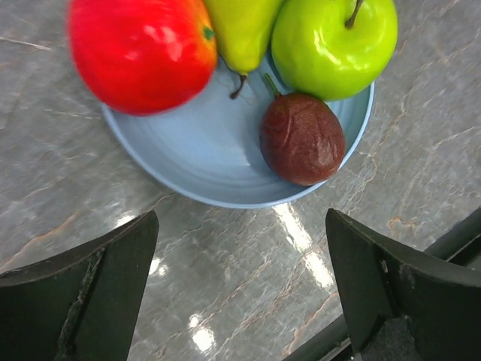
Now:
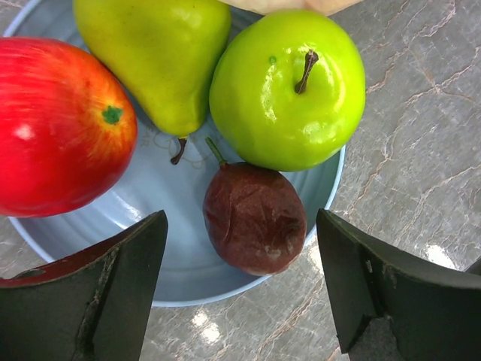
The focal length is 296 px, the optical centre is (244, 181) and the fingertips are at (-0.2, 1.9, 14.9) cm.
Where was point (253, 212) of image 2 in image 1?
[309, 120]
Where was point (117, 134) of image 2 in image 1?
[210, 48]
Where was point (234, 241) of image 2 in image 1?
[291, 146]
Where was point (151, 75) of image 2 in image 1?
[234, 10]
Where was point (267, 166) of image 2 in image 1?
[317, 92]
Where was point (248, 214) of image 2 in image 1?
[305, 122]
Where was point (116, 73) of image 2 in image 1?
[207, 7]
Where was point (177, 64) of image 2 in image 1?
[254, 3]
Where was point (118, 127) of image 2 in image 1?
[210, 44]
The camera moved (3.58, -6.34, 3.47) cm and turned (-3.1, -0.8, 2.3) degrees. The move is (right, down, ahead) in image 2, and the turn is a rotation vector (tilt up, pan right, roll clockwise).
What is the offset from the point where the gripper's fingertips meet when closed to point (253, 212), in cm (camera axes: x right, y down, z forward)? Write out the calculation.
In image 1: (309, 120)
Lens distortion: small
With the camera's turn undone = (309, 120) rotated by (3.1, 0.8, -2.3) degrees = (311, 100)
Shift in y = 100 - 212 = -112 px
Pixels from centre = 100 - 181 = -81 px
Depth = (focal length * move down - pixels from centre * move ahead) / shift = (296 * (-6.34) - (-81) * 3.47) / (-112) = (-1876.64 - (-281.07)) / (-112) = -1595.57 / (-112) = 14.2 cm
Right of the camera = (x - centre x) * depth / focal length = (253 - 244) * 14.2 / 296 = 0.4 cm
Down from the camera = (y - centre y) * depth / focal length = (212 - 181) * 14.2 / 296 = 1.5 cm
Offset = (right, down, depth) - fingertips = (0.4, 1.5, 14.2) - (-0.2, 1.9, 14.9) = (0.6, -0.4, -0.7) cm
Between the fingers? yes
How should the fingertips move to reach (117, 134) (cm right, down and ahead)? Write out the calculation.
In image 1: (210, 48)
Lens distortion: small
With the camera's turn undone = (210, 48) rotated by (3.1, 0.8, -2.3) degrees = (208, 30)
Shift in y = 30 - 134 = -104 px
Pixels from centre = 30 - 181 = -151 px
Depth = (focal length * move down - pixels from centre * move ahead) / shift = (296 * (-6.34) - (-151) * 3.47) / (-104) = (-1876.64 - (-523.97)) / (-104) = -1352.67 / (-104) = 13.0 cm
Right of the camera = (x - centre x) * depth / focal length = (117 - 244) * 13.0 / 296 = -5.6 cm
Down from the camera = (y - centre y) * depth / focal length = (134 - 181) * 13.0 / 296 = -2.1 cm
Offset = (right, down, depth) - fingertips = (-5.6, -2.1, 13.0) - (-0.2, 1.9, 14.9) = (-5.4, -4.0, -1.9) cm
Between the fingers? no
